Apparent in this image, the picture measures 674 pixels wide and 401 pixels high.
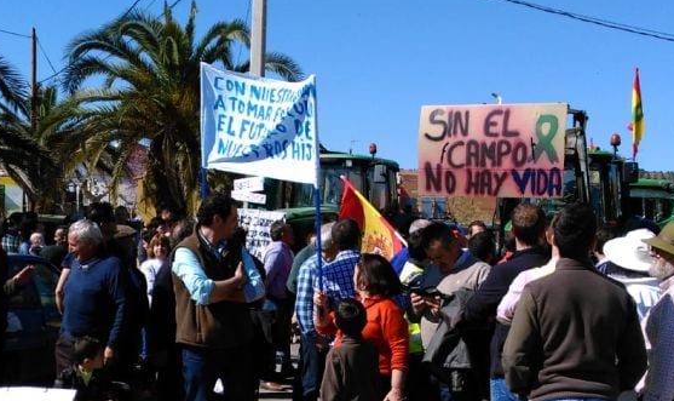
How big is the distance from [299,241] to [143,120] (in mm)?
5792

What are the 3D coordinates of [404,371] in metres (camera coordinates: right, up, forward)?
(0.42, -1.06, 6.00)

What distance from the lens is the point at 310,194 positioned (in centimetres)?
1837

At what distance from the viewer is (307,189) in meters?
18.2

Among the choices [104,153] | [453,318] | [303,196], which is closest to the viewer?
[453,318]

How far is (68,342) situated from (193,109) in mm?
13414

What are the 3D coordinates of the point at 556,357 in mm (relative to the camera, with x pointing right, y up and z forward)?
(969, -695, 4268)

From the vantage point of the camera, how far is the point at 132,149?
19899mm

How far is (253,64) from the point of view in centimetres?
1504

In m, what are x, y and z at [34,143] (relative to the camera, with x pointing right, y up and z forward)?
(-4.86, 0.90, 15.98)

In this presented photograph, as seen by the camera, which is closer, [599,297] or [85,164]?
[599,297]

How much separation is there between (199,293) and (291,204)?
39.1ft

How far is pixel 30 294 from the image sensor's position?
9.05 m

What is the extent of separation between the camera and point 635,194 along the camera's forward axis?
18953mm

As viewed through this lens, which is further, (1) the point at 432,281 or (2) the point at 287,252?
(2) the point at 287,252

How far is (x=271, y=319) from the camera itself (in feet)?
30.0

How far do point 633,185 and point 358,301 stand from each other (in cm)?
1388

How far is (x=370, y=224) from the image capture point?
7.55 metres

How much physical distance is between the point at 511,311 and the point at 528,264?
0.38m

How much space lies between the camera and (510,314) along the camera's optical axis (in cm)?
507

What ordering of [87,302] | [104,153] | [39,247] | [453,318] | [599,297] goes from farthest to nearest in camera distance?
[104,153], [39,247], [87,302], [453,318], [599,297]

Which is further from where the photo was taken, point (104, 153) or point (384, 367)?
point (104, 153)

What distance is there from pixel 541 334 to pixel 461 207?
52.9 ft
